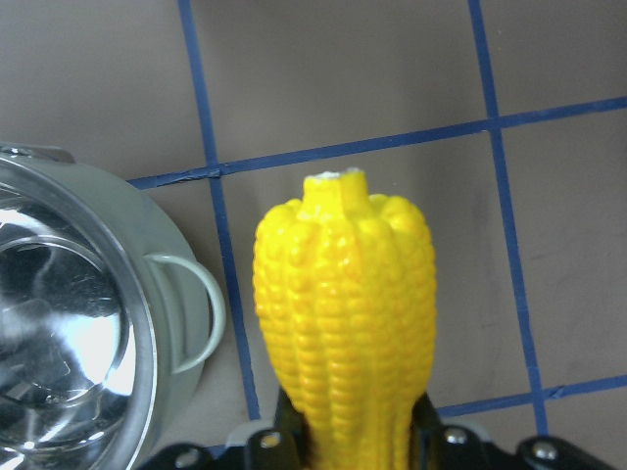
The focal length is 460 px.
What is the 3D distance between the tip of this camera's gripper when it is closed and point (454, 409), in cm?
27.6

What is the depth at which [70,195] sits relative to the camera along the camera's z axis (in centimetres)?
25.8

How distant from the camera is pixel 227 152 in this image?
1.271 feet

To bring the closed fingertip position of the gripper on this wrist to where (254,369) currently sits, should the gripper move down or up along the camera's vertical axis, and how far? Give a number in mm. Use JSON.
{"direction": "down", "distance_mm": 58}

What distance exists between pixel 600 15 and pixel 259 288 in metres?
0.423

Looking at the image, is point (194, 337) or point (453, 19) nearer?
point (194, 337)

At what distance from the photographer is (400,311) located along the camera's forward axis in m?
0.108

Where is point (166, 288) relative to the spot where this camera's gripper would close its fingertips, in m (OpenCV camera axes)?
(-0.105, -0.025, 0.124)

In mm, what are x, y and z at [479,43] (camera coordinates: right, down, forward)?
(140, -164, 386)

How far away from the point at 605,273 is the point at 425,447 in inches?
13.95

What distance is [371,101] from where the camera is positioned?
38.7cm

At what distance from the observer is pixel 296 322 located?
10.9cm

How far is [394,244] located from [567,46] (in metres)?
0.378

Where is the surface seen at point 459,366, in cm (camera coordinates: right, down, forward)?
(12.6, 11.3, 39.5)

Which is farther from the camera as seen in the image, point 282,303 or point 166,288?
point 166,288

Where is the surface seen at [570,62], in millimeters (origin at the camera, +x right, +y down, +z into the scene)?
(218, -149, 386)

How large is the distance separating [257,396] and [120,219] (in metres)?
0.202

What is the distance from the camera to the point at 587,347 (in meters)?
0.395

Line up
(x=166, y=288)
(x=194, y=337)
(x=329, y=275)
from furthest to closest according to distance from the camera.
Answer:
(x=194, y=337) → (x=166, y=288) → (x=329, y=275)

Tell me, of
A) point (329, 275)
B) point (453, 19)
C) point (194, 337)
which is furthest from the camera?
point (453, 19)

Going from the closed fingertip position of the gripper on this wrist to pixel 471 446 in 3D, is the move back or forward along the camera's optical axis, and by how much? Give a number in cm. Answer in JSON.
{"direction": "back", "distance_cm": 5.1}

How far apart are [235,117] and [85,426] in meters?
0.267

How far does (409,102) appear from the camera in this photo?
0.387m

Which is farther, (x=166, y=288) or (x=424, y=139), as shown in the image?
(x=424, y=139)

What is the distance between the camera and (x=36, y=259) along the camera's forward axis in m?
0.331

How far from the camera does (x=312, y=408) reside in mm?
116

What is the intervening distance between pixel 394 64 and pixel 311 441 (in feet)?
1.109
